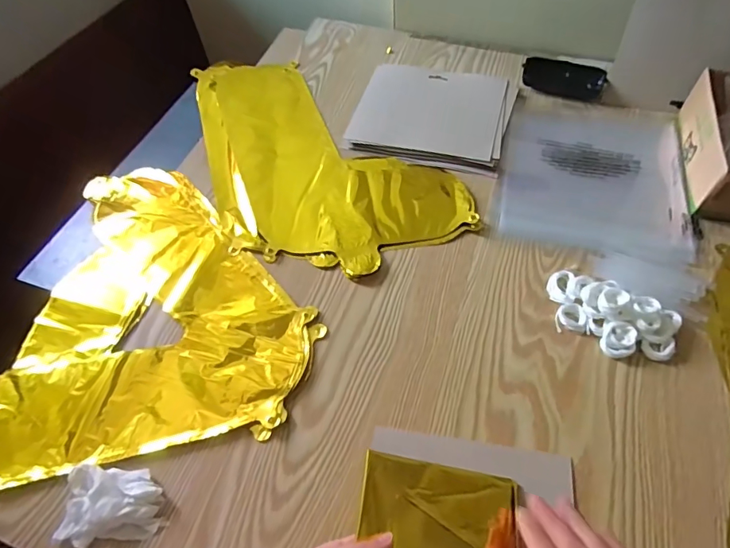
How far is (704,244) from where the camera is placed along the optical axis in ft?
1.671

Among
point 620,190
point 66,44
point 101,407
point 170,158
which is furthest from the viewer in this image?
point 66,44

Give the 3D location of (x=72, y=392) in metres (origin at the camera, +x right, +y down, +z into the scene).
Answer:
(-0.279, 0.113, 0.451)

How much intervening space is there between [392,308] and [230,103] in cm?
41.1

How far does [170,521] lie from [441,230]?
383mm

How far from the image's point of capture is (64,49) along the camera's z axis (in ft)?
3.210

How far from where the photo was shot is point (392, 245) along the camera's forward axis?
1.745 ft

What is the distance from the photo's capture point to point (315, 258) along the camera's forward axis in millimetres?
527

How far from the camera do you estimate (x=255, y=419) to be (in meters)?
0.425

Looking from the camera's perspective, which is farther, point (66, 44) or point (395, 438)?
point (66, 44)

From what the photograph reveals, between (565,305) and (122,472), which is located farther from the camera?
(565,305)

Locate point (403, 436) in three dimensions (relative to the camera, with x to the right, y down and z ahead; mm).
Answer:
(34, 142, 415)

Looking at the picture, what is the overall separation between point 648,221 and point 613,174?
8.0cm

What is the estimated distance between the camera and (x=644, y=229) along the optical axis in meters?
0.522

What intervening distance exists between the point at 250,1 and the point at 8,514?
1.123 meters

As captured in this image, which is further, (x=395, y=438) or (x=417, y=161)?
(x=417, y=161)

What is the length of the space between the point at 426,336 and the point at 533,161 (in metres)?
0.286

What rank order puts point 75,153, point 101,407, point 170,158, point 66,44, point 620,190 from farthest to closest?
point 75,153
point 66,44
point 170,158
point 620,190
point 101,407

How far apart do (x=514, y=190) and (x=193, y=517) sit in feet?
1.567

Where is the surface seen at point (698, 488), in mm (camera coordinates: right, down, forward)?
(266, 171, 380)

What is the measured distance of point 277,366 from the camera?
0.455 m

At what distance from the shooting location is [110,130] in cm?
117.5

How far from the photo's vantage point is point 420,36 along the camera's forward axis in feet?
2.510
